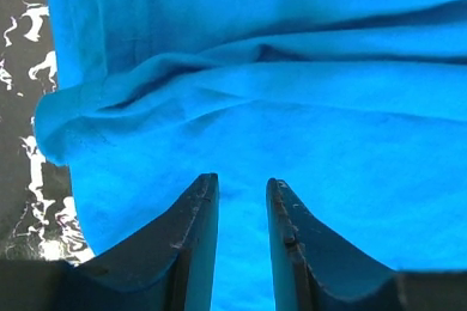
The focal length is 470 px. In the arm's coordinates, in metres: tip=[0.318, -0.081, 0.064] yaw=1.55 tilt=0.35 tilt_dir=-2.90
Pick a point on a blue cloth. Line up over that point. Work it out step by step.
Blue cloth: at (381, 24)
Going straight down, the gripper lands at: (255, 117)
Gap right in the image: about 0.044 m
Gap up in the image: about 0.043 m
Image right, in the arm's axes = (cos(yaw), sin(yaw)) = (cos(1.55), sin(1.55)) = (0.021, 1.000)
Image up, in the arm's axes = (-sin(yaw), cos(yaw)) = (-1.000, 0.021)
Move = gap right * image right + gap up * image up = 0.044 * (0.021, 1.000) + 0.043 * (-1.000, 0.021) = (-0.042, 0.045) m
New position = tip + move = (0.318, -0.081) + (-0.042, 0.045) = (0.276, -0.036) m
Length of the move = sqrt((-0.042)^2 + 0.045^2) = 0.062 m
Lined up before moving (within 0.02 m)? 0.062 >= 0.02, so no
